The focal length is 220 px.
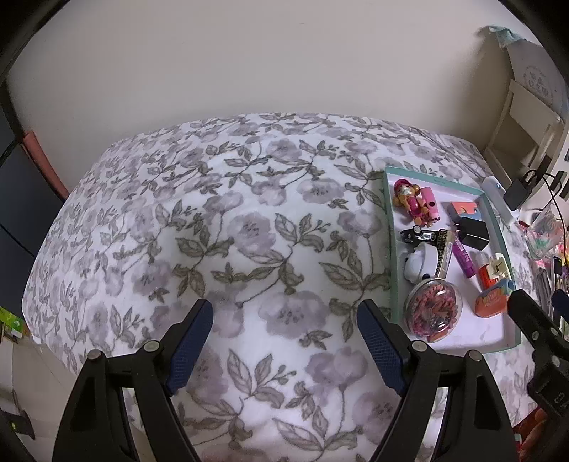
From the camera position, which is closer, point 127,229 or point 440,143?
point 127,229

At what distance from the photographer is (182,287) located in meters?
0.266

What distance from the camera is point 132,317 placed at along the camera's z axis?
244mm

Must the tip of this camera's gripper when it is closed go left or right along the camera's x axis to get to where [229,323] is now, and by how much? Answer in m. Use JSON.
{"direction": "left", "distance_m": 0.063}

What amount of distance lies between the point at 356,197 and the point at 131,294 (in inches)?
14.85

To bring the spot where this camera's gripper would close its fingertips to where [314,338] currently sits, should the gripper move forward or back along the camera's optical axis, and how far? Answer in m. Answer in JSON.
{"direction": "forward", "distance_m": 0.093}

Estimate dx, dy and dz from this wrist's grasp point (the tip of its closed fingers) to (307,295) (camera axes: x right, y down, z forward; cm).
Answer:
(2.8, 2.5, 12.0)

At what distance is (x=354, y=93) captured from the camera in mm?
435

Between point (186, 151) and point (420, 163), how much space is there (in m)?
0.517

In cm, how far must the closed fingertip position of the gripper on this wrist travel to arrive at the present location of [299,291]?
12.7

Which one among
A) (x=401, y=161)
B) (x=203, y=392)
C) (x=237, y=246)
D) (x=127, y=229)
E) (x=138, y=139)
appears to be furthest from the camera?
(x=138, y=139)

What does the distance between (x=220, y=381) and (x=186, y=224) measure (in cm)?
23.6

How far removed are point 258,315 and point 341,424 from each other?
15.9 centimetres

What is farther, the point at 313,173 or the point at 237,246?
the point at 313,173

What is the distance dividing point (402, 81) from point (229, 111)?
475 mm

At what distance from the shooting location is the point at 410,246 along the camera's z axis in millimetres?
267

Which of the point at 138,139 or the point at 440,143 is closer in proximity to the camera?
the point at 440,143

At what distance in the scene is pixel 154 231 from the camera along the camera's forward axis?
321 mm

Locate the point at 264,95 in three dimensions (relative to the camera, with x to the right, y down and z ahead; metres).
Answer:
(-0.050, -0.392, 0.476)

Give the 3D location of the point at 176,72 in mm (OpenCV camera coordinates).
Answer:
(-301, -486, 418)

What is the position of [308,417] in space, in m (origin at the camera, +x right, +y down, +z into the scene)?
(0.026, 0.180, 0.175)

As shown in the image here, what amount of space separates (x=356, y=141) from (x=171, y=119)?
55.8 cm

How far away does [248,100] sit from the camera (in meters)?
0.493

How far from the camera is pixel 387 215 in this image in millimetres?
289

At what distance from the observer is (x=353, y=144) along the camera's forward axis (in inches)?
15.68

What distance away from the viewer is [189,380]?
0.201 m

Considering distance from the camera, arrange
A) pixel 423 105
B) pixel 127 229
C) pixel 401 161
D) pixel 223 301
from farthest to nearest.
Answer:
pixel 423 105
pixel 401 161
pixel 127 229
pixel 223 301
